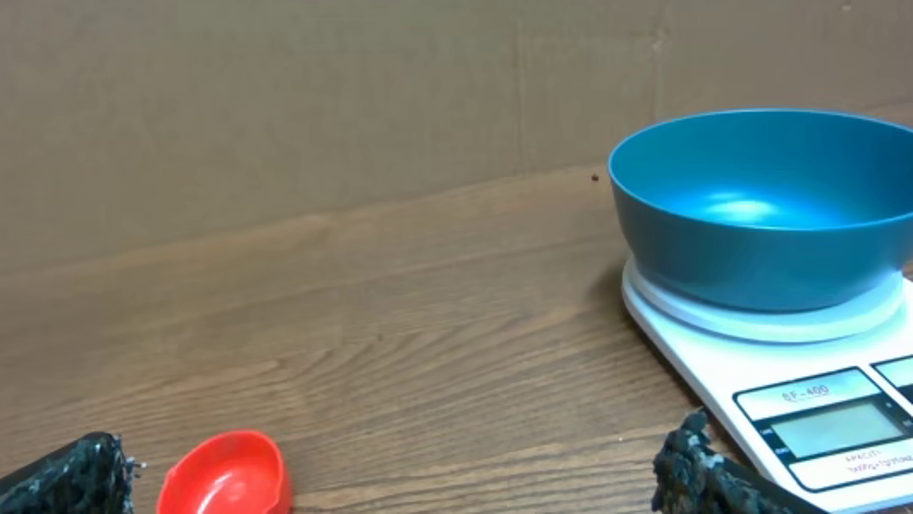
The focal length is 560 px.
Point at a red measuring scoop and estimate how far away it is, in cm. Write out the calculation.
Position in the image: (222, 506)
Endpoints: (157, 511), (289, 489)
Size in pixels = √((289 − 157)² + (511 − 489)²) = 134 px
Actual size ≈ 6.4 cm
Distance from the camera = focal length × actual size / size in pixels = 560 × 6.4 / 134 = 26.7 cm
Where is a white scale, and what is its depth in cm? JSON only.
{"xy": [819, 384], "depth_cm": 27.5}
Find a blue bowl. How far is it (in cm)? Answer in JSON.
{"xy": [781, 203], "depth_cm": 37.3}
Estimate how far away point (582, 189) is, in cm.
55.1
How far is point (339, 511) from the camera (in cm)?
28.5
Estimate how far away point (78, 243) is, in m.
0.600
